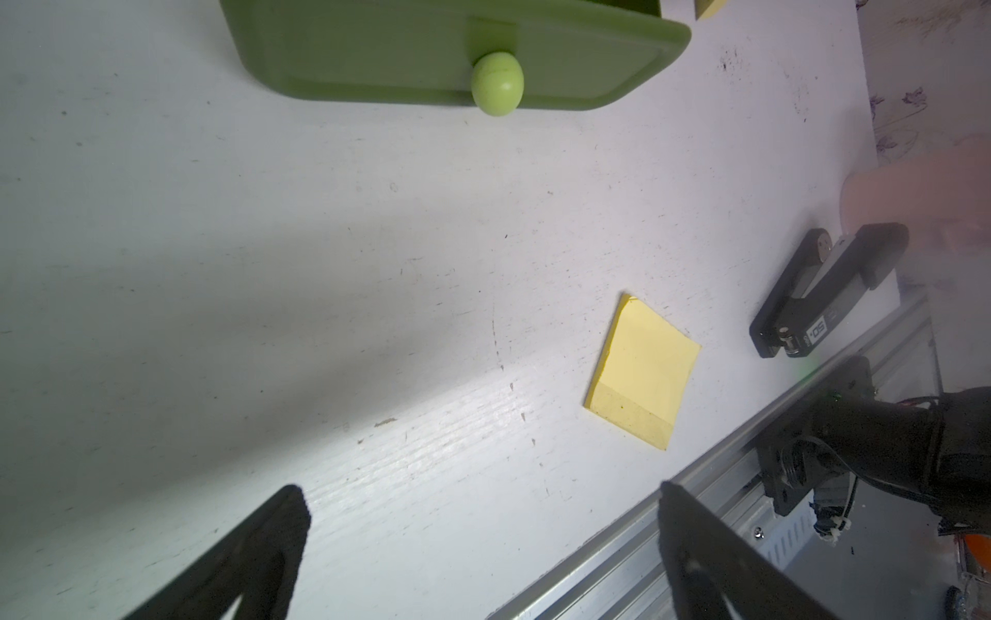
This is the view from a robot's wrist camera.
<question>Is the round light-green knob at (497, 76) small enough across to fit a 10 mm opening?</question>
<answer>No.</answer>
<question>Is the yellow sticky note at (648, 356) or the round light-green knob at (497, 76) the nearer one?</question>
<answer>Between the yellow sticky note at (648, 356) and the round light-green knob at (497, 76), the lens is nearest to the round light-green knob.</answer>
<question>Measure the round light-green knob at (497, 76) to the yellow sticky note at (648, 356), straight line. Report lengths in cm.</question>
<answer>The vector from the round light-green knob at (497, 76) to the yellow sticky note at (648, 356) has a length of 19 cm.</answer>
